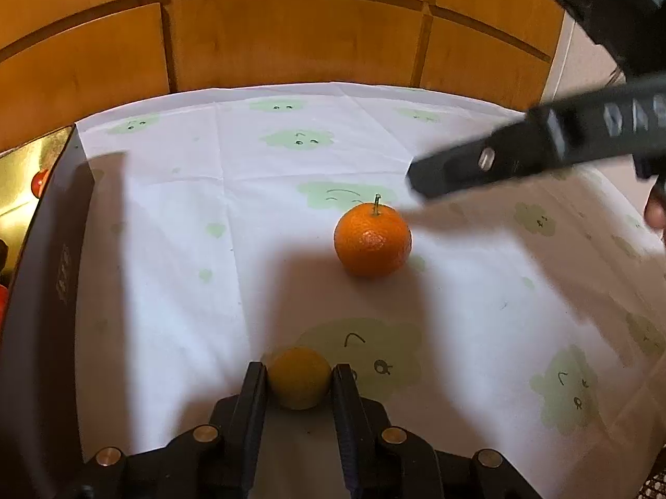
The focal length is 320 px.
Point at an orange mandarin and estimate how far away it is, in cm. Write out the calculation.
Pixel: (373, 240)
Endpoints: (350, 208), (393, 272)
Span in the image = √((393 − 350)² + (272 − 208)²) = 77 px
Real span ≈ 3.8 cm
Depth = focal length × real span / span in the image = 320 × 3.8 / 77 = 15.8 cm
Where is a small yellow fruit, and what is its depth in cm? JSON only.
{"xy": [300, 377], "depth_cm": 11.1}
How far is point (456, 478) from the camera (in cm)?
6.2
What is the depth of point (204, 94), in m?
0.350
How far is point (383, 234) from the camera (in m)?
0.146
